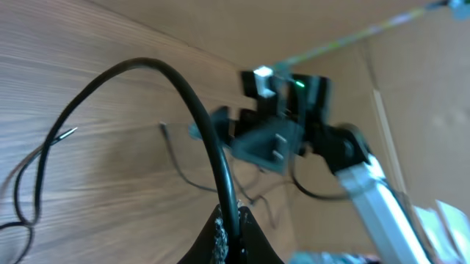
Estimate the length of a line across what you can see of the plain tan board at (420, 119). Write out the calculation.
True size ~ 64.3 cm
Opposite edges: (420, 19), (420, 206)
Size in the image = 206 - 19 = 187 px
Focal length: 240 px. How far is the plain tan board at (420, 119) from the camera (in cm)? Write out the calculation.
Depth = focal length * true size / size in the image = 240 * 64.3 / 187 = 82.5 cm
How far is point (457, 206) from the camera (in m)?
0.760
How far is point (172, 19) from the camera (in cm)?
61.2
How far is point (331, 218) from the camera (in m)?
0.968
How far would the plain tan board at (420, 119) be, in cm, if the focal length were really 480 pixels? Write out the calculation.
Depth = focal length * true size / size in the image = 480 * 64.3 / 187 = 165.0 cm
